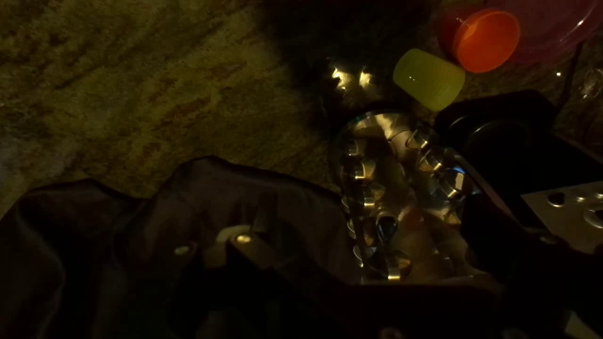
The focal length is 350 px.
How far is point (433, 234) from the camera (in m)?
0.446
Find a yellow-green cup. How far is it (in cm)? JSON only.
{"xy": [428, 79], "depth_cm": 51.7}
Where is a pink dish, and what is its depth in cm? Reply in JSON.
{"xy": [556, 32], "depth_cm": 52.6}
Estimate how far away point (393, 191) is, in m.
0.478
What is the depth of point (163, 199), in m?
0.644
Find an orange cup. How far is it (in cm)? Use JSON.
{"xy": [488, 41], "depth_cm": 44.8}
